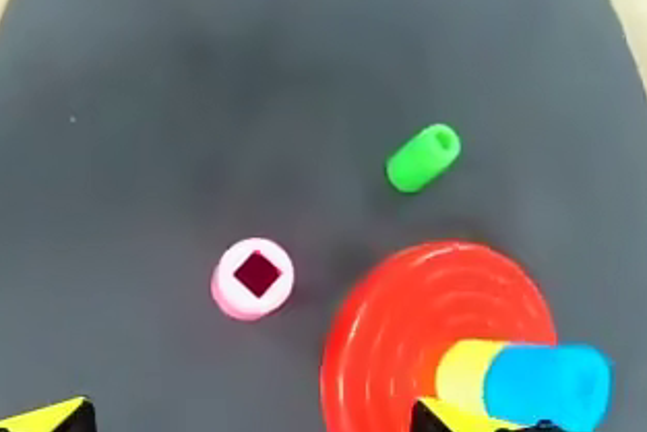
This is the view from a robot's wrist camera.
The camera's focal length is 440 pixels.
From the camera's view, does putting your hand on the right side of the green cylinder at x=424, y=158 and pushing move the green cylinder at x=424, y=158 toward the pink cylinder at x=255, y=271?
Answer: yes
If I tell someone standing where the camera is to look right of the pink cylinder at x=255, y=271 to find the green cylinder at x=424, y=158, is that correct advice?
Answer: yes
